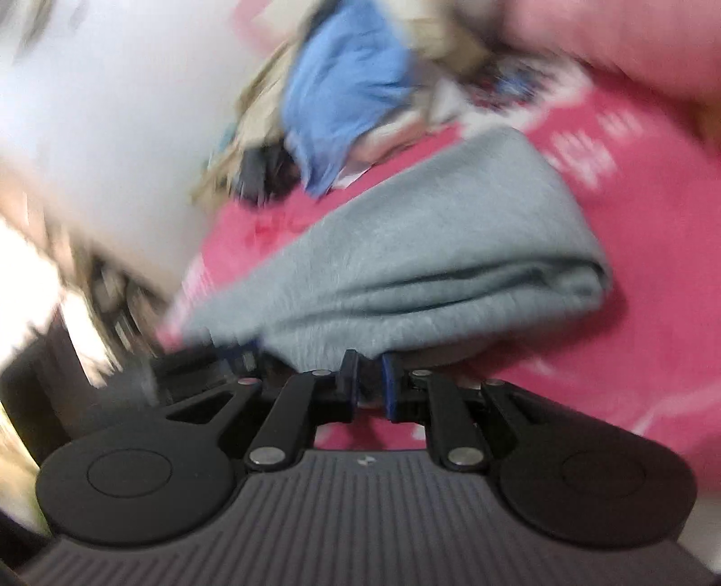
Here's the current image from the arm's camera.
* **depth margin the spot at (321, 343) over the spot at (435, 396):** 8cm.
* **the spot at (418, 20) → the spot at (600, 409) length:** 40cm.
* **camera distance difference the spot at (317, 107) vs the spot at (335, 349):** 23cm.
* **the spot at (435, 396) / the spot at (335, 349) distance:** 9cm.
